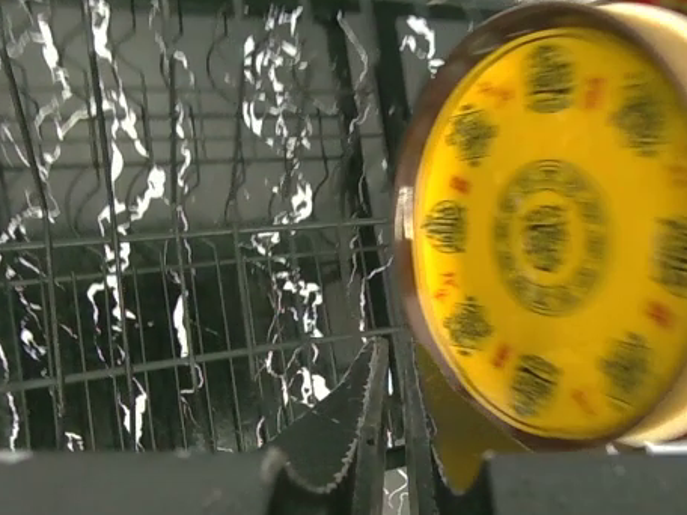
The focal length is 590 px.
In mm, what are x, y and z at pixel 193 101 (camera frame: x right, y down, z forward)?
(-111, -117, 458)

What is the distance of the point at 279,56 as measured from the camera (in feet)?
1.593

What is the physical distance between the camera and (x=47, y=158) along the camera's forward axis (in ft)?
1.370

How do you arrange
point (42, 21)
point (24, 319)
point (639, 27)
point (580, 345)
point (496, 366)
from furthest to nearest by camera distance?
point (42, 21) > point (24, 319) > point (496, 366) > point (580, 345) > point (639, 27)

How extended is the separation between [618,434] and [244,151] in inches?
14.02

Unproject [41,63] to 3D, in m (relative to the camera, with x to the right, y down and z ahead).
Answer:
(-0.206, -0.133, 0.428)

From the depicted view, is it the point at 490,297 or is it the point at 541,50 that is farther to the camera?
the point at 490,297

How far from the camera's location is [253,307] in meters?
0.440

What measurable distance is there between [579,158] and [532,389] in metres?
0.085

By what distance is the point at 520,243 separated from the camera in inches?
8.44

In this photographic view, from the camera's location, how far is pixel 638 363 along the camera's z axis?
170mm

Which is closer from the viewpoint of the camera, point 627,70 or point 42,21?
point 627,70

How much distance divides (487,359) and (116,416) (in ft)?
0.891

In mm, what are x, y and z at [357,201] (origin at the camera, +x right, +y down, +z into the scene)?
(13, -46, 486)

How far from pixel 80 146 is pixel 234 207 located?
110 millimetres

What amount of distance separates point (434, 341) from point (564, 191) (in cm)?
8.7

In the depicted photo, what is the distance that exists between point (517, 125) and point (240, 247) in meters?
0.275

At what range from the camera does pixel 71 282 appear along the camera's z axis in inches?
16.00

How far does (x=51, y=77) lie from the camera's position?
42.8 centimetres

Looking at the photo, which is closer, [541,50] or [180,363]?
[541,50]

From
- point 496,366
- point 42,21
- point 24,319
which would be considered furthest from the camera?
point 42,21

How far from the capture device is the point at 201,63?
0.466 m

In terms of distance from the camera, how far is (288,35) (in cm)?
49.1
